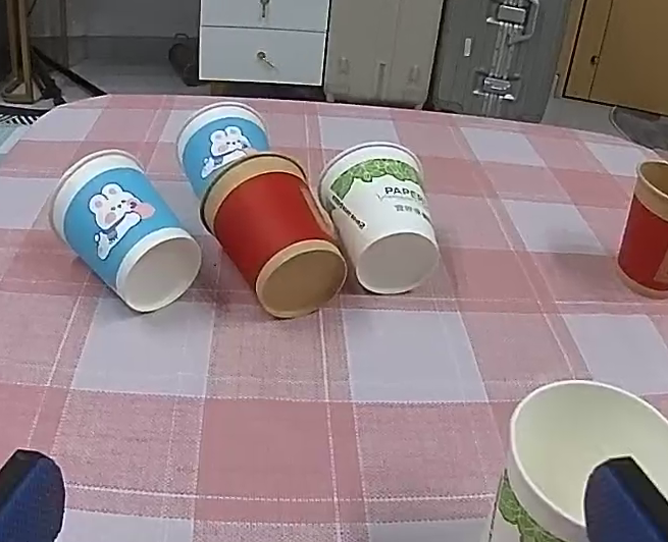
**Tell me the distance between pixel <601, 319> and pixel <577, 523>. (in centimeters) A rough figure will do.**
Roughly 25cm.

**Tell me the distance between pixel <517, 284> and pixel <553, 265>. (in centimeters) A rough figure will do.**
Roughly 5cm.

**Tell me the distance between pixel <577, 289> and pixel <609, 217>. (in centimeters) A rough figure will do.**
Roughly 13cm.

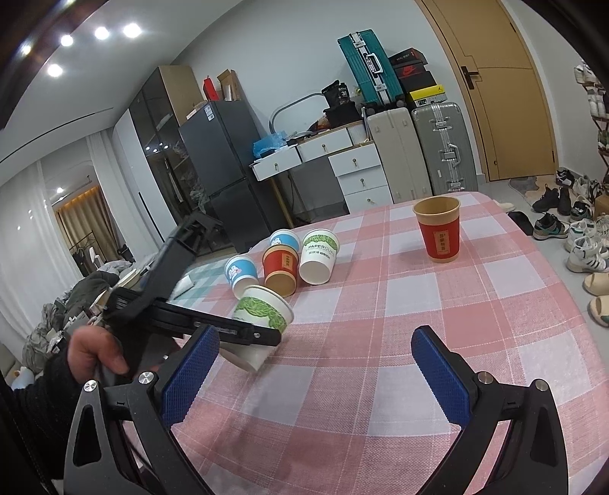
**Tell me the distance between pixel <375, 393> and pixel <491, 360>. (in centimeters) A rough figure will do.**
Roughly 12cm.

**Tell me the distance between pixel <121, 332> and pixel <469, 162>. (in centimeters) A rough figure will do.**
Roughly 176cm.

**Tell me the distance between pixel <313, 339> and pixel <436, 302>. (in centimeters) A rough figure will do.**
Roughly 16cm.

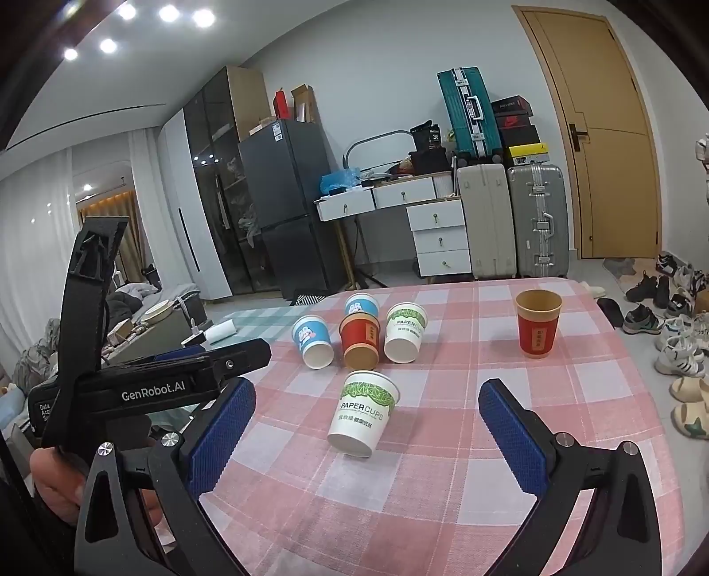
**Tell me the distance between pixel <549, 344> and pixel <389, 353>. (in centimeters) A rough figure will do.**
Roughly 25cm.

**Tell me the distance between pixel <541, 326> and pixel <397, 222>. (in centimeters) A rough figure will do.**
Roughly 198cm.

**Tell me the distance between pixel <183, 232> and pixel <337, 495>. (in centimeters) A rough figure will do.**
Roughly 332cm.

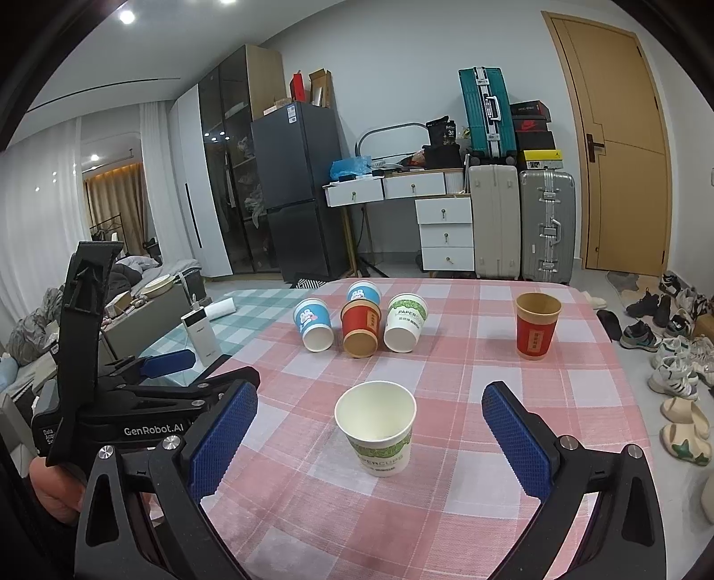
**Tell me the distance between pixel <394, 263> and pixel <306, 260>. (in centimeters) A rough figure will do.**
Roughly 75cm.

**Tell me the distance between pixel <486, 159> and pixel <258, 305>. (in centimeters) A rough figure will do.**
Roughly 148cm.

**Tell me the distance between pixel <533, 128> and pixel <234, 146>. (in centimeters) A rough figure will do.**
Roughly 246cm.

